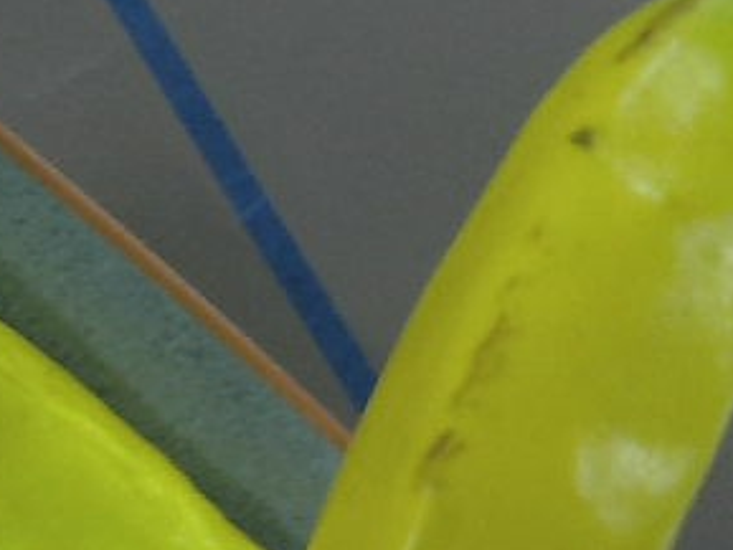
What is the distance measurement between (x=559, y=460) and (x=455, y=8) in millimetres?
236

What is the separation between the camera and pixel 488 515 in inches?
5.32

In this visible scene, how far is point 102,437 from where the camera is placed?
0.764 ft

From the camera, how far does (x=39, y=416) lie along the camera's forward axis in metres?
0.226

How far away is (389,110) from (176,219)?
71mm

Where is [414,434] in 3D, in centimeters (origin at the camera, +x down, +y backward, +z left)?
(1.8, -13.9, -0.5)

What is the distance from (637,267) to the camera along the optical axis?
0.141m

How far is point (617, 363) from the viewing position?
0.139 meters

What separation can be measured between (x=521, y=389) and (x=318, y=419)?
0.417 ft

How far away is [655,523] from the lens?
141 millimetres

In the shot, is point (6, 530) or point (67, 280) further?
point (67, 280)

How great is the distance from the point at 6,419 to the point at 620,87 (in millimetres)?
135

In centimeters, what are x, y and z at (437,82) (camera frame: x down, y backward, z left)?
(-5.7, -34.4, -2.1)

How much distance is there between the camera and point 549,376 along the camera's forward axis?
138mm

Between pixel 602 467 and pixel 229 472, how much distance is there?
13.6cm

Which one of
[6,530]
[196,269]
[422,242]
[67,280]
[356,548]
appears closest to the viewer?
[356,548]

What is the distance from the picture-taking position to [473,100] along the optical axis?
0.348 meters

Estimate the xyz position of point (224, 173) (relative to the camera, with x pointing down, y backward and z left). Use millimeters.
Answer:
(-28, -320, 39)

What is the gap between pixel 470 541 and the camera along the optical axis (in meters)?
0.135

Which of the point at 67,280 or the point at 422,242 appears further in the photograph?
the point at 422,242

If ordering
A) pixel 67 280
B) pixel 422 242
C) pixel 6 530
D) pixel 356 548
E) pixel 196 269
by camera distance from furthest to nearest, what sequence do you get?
pixel 422 242, pixel 196 269, pixel 67 280, pixel 6 530, pixel 356 548

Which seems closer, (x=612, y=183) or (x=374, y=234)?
(x=612, y=183)

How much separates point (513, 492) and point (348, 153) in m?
0.207
